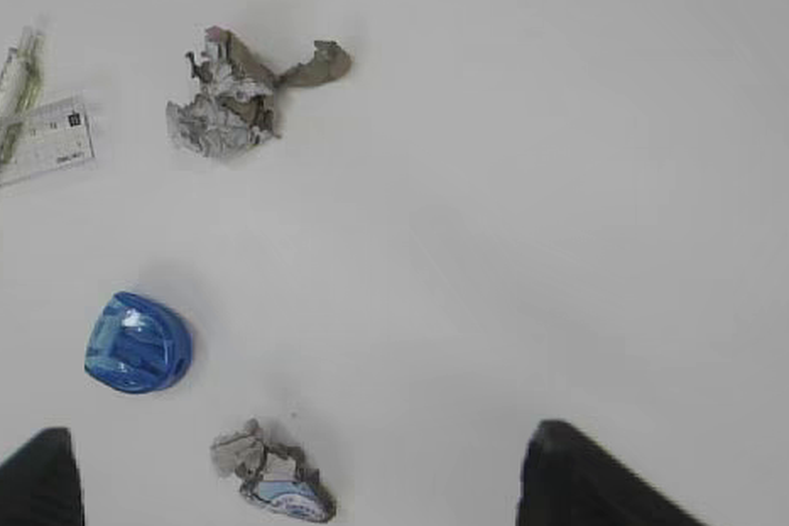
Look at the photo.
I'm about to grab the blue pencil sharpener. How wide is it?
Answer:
1.7 in
